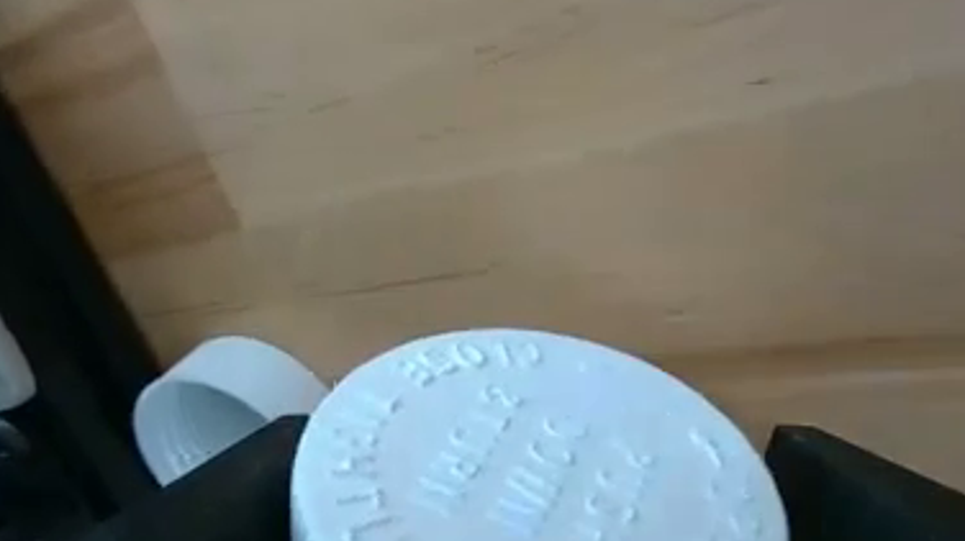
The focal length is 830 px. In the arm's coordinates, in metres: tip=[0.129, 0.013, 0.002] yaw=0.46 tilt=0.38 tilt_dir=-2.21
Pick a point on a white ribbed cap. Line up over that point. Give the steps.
White ribbed cap: pixel (532, 511)
Where the gripper would land: (540, 453)
Offset right in the image ≈ 0.005 m
Offset up in the image ≈ 0.012 m, ignoring height (the point only appears below the landing spot because of the viewpoint)
Image right, in the arm's axes = (cos(yaw), sin(yaw)) = (cos(0.46), sin(0.46)) = (0.896, 0.444)
Image up, in the arm's axes = (-sin(yaw), cos(yaw)) = (-0.444, 0.896)
Move = offset right × image right + offset up × image up = 0.005 × (0.896, 0.444) + 0.012 × (-0.444, 0.896) = (-0.001, 0.013) m
Target = tip + move = (0.129, 0.013) + (-0.001, 0.013) = (0.128, 0.026) m
Length of the move = √((-0.001)² + 0.013²) = 0.013 m
Lined up before the move (within 0.02 m)? 0.013 < 0.02, so yes
